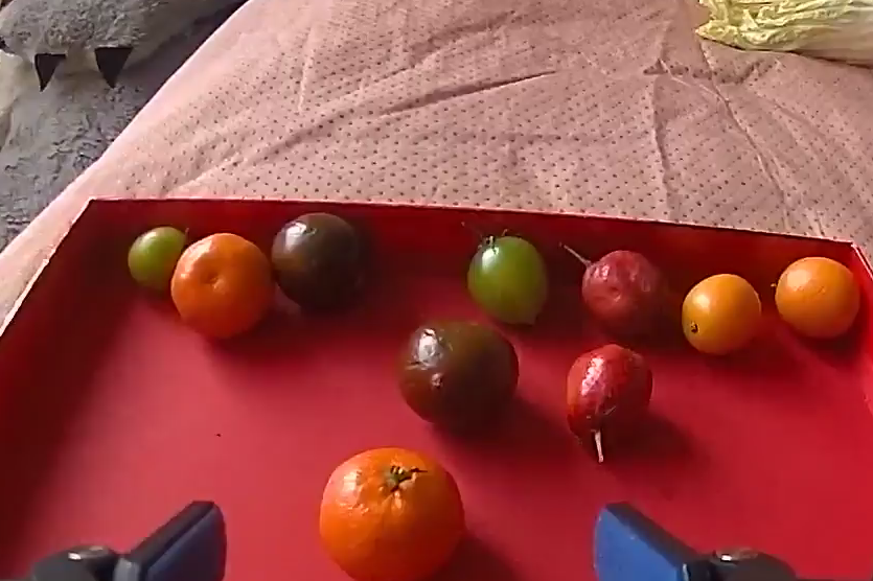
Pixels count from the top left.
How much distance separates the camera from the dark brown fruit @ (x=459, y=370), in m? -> Around 0.248 m.
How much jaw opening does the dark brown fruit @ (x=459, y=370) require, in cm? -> Around 4.0 cm.
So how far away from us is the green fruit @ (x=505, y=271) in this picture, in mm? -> Around 293 mm.
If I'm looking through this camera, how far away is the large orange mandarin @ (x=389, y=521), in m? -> Around 0.205 m.
